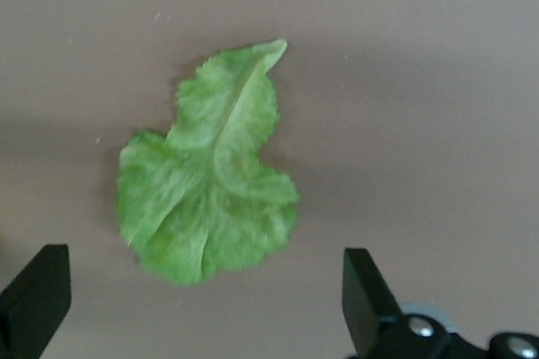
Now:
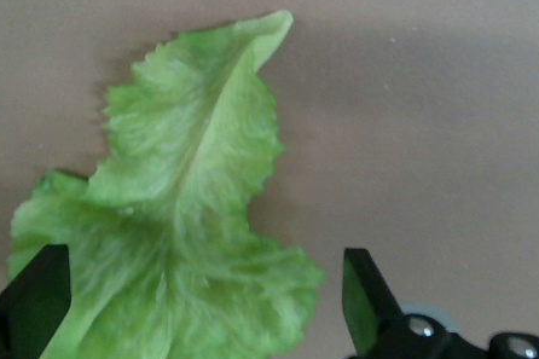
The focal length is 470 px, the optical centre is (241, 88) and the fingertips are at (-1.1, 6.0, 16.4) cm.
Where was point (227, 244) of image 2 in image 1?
[246, 173]
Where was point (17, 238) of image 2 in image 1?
[123, 167]
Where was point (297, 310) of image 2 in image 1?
[285, 222]
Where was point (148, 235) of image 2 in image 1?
[197, 170]
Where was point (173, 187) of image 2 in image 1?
[213, 141]
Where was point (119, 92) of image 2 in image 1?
[186, 84]
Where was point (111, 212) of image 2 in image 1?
[177, 154]
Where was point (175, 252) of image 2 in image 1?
[213, 179]
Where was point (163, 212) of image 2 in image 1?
[206, 156]
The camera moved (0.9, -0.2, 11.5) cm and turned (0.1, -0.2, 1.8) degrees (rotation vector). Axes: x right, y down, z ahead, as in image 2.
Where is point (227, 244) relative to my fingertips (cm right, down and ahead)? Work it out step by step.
In image 1: (246, 173)
Lens distortion: small
Without the rotation = (246, 173) rotated by (-0.1, 0.2, -1.8) degrees = (250, 174)
Parallax in y = 174 − 244 = -70 px
Pixels from centre = 174 − 88 = 86 px
Depth = (focal length × move down − pixels from centre × move ahead) ÷ parallax = (470 × (-0.2) − 86 × 11.5) ÷ (-70) = (-94 − 989) ÷ (-70) = -1083 ÷ (-70) = 15.5 cm
Right of the camera = (x − centre x) × depth ÷ focal length = (227 − 241) × 15.5 ÷ 470 = -0.5 cm
Down from the camera = (y − centre y) × depth ÷ focal length = (244 − 88) × 15.5 ÷ 470 = 5.1 cm
From the fingertips = (right, down, depth) − fingertips = (-0.5, 5.1, 15.5) − (-1.1, 6.0, 16.4) = (0.6, -0.9, -0.9) cm
Between the fingers? yes
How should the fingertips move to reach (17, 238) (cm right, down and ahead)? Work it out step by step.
In image 1: (123, 167)
Lens distortion: small
Without the rotation = (123, 167) rotated by (-0.1, 0.2, -1.8) degrees = (127, 171)
Parallax in x = 127 − 17 = 110 px
Pixels from centre = 127 − 241 = -114 px
Depth = (focal length × move right − pixels from centre × move ahead) ÷ parallax = (470 × 0.9 − (-114) × 11.5) ÷ 110 = (423 − (-1311)) ÷ 110 = 1734 ÷ 110 = 15.8 cm
Right of the camera = (x − centre x) × depth ÷ focal length = (17 − 241) × 15.8 ÷ 470 = -7.5 cm
Down from the camera = (y − centre y) × depth ÷ focal length = (238 − 88) × 15.8 ÷ 470 = 5.0 cm
From the fingertips = (right, down, depth) − fingertips = (-7.5, 5.0, 15.8) − (-1.1, 6.0, 16.4) = (-6.4, -1.0, -0.6) cm
Between the fingers? no
